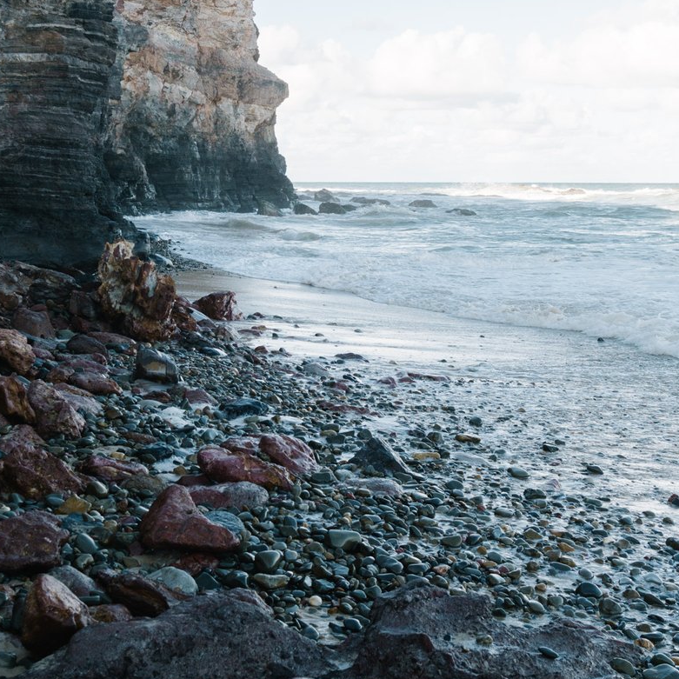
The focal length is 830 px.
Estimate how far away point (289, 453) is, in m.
4.965
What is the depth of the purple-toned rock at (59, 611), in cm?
262.7
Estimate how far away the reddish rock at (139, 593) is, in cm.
293.2
